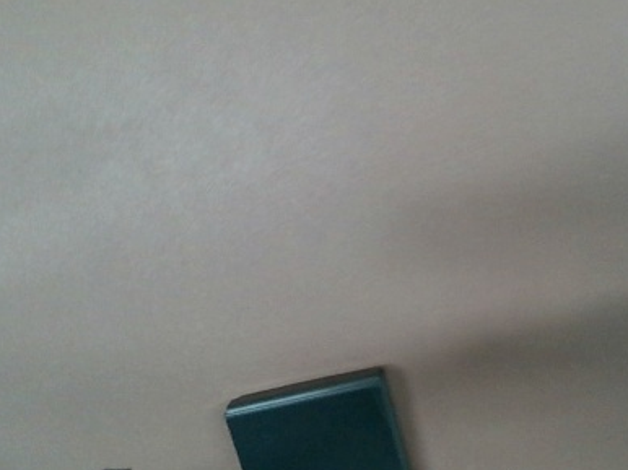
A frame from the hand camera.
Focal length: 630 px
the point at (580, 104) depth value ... 0.245 meters.
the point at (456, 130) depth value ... 0.256 meters.
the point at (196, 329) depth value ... 0.289 meters.
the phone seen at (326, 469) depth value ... 0.269 meters.
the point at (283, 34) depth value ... 0.264 meters.
